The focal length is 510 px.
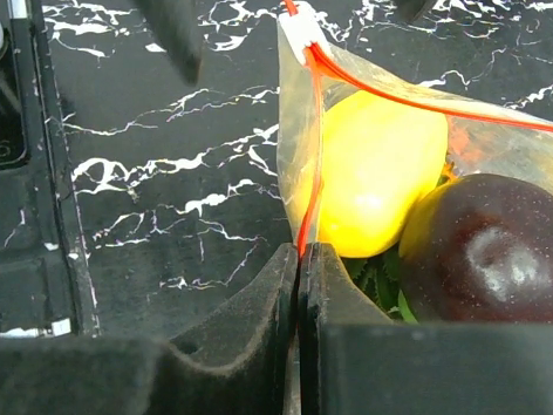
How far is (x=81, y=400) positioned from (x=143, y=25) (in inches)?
16.94

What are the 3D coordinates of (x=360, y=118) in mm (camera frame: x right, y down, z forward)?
(31, -33, 185)

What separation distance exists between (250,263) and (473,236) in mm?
219

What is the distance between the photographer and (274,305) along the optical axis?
0.10 m

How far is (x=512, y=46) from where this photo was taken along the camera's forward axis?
46.9 cm

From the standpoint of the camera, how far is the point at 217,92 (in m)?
0.41

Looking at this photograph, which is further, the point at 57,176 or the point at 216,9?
the point at 216,9

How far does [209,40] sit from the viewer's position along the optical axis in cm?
42.3

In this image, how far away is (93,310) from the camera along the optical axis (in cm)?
33.7

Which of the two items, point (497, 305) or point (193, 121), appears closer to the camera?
point (497, 305)

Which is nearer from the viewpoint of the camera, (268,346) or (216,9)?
(268,346)

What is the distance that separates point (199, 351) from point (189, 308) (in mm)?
277

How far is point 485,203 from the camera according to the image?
0.16m

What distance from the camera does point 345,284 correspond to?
0.11 metres

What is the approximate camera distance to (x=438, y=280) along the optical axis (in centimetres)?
16.2

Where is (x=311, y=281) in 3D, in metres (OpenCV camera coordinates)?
(0.008, 0.016, 0.110)

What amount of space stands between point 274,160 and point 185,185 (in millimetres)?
69
